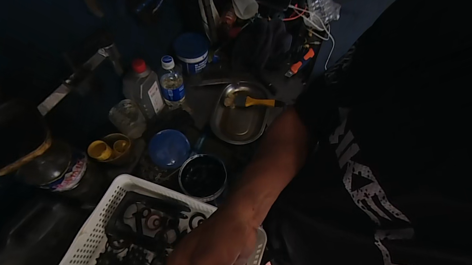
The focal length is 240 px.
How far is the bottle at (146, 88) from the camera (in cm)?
59.7
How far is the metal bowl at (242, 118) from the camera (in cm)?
69.3
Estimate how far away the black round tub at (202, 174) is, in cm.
53.1
